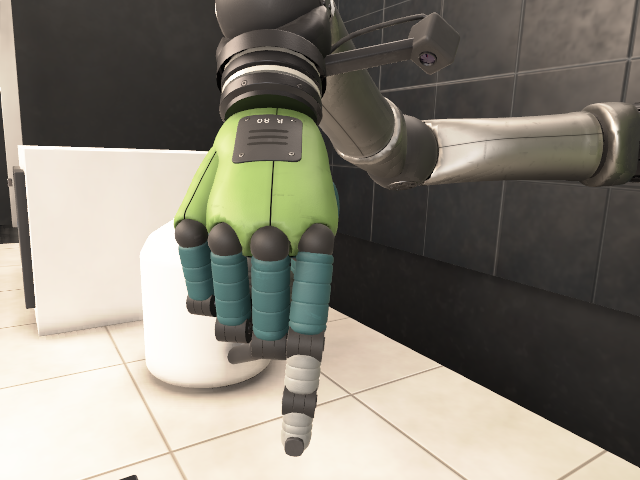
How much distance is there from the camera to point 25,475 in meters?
0.47

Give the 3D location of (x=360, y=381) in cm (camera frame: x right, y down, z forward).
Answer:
(6.0, 20.9, 69.0)

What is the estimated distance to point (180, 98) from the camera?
2.52 metres

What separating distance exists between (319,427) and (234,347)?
6.03 inches

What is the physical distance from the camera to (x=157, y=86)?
2444mm

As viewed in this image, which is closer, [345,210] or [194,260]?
[194,260]

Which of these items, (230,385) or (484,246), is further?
(484,246)

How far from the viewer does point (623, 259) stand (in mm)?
1135

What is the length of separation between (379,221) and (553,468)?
141.1cm

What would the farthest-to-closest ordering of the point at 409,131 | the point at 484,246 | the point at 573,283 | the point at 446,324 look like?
the point at 446,324 > the point at 484,246 > the point at 573,283 > the point at 409,131

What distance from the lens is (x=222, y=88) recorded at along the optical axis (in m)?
0.27

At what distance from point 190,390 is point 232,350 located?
0.09 metres

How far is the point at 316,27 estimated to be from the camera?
0.27 meters

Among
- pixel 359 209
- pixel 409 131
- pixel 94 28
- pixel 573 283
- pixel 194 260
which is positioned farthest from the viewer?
pixel 94 28

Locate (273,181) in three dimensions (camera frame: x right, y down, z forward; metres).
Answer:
(-0.021, -0.027, 0.215)

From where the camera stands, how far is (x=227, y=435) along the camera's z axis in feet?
1.80

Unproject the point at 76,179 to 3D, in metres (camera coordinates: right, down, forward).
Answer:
(-0.415, -0.103, 0.795)

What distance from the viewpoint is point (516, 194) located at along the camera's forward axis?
4.471 feet

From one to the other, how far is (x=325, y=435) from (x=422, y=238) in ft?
3.99

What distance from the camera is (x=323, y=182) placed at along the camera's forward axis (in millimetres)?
223

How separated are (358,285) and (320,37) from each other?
1.90 m

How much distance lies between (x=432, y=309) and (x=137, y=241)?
3.936 ft

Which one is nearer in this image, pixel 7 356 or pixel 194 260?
pixel 194 260
